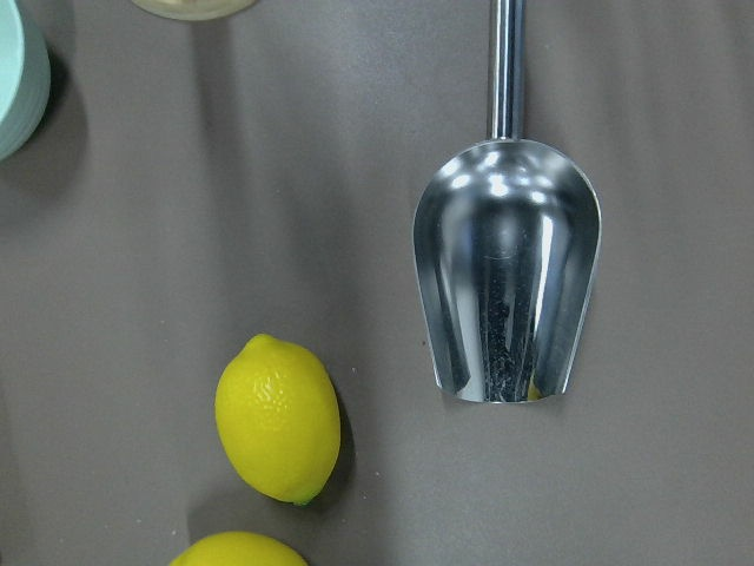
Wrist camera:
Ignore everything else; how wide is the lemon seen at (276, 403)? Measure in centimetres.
7 cm.
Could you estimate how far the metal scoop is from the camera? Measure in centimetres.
28 cm.
